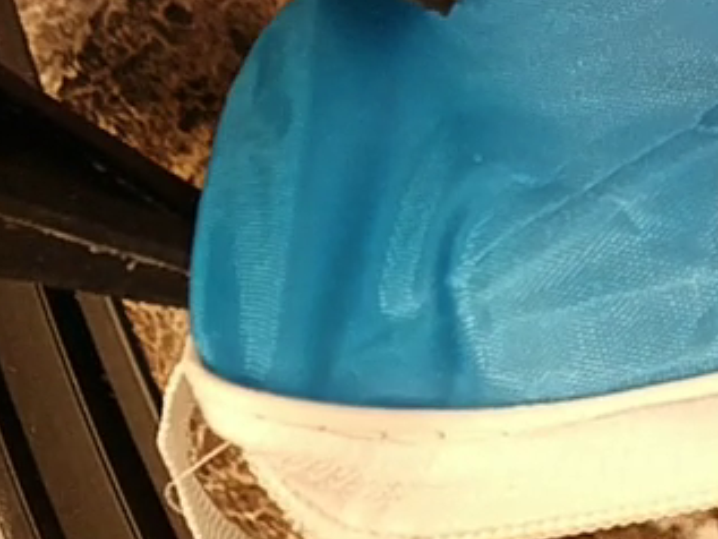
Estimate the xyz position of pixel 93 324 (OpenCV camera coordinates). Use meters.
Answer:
(-0.054, 0.012, 0.152)

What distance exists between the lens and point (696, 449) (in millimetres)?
81

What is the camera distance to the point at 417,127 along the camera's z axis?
0.326 feet

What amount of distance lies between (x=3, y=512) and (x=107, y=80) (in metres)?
0.10

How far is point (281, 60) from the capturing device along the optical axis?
0.345 ft

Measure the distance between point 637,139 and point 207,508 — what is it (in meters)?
0.10

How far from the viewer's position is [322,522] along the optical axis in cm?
8.4

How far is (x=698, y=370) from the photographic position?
0.276ft

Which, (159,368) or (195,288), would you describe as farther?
(159,368)

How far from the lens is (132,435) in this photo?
14.6cm

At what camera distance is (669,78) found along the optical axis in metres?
0.09

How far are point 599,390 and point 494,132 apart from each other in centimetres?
3.5

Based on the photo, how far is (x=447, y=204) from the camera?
9.7 cm

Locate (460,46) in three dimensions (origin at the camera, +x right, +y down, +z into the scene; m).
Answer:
(0.014, -0.030, 0.101)

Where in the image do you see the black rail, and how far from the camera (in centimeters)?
[57,408], 15.5 centimeters

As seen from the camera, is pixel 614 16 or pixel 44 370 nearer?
pixel 614 16

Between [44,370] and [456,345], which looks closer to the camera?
[456,345]

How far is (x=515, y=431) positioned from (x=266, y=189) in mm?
43
